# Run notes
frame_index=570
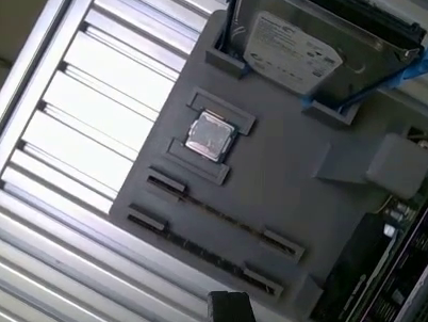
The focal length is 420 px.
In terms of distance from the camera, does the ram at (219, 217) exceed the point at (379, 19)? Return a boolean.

true

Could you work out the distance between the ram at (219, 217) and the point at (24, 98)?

19.9 cm

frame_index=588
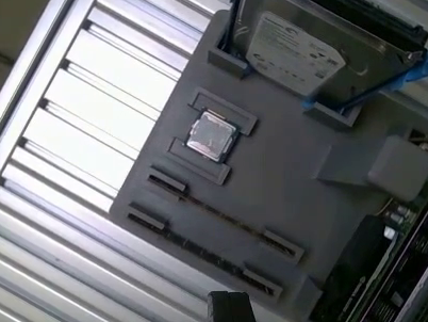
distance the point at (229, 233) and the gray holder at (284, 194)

5.7 cm

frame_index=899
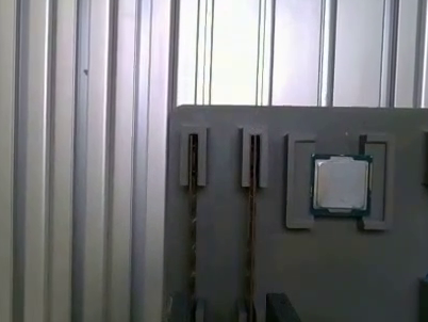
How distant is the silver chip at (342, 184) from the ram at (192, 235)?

9.6 cm

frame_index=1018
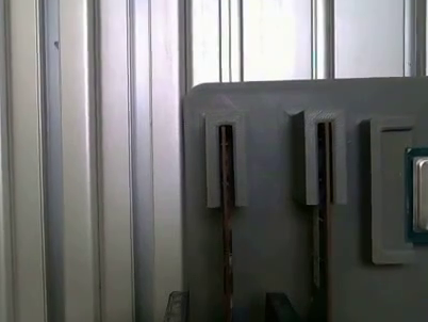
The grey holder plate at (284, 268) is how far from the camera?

17.4 cm

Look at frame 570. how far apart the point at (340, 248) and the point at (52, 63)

29.6 cm

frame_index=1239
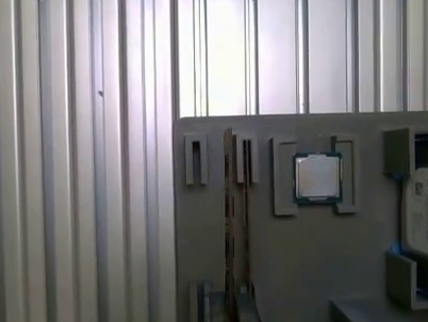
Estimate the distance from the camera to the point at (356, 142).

31.5 cm

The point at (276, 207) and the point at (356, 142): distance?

7.6 cm

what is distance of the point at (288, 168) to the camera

31.2 cm

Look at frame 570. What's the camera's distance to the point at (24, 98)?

36.4 cm

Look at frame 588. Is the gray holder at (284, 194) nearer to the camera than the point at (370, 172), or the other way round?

the point at (370, 172)

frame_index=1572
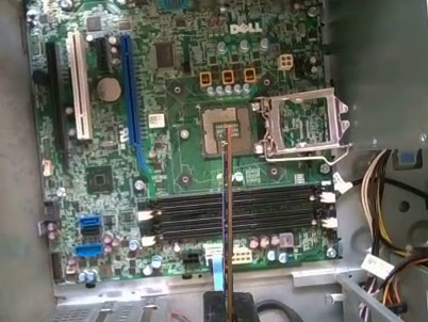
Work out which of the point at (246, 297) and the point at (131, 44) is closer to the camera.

the point at (246, 297)

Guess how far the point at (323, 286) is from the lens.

37.4 cm

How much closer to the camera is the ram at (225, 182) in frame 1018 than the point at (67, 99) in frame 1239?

15.6 cm

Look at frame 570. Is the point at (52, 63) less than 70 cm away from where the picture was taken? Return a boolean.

true

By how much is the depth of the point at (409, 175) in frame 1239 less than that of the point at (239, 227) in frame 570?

7.2 cm

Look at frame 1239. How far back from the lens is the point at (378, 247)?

32.4 cm

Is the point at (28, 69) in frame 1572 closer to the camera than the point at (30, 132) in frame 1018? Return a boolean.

false

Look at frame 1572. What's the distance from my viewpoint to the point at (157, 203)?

34.7 cm

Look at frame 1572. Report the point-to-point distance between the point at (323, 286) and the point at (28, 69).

31.7 cm

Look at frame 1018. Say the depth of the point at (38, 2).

18.2 cm

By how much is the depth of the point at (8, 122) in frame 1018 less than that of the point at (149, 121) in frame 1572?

17.1 cm

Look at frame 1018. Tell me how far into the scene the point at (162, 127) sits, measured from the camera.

18.2 cm

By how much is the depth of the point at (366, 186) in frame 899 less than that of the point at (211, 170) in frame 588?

10.0 cm

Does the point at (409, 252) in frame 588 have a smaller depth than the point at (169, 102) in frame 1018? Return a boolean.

false

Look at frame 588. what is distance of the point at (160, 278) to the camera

36.6 cm

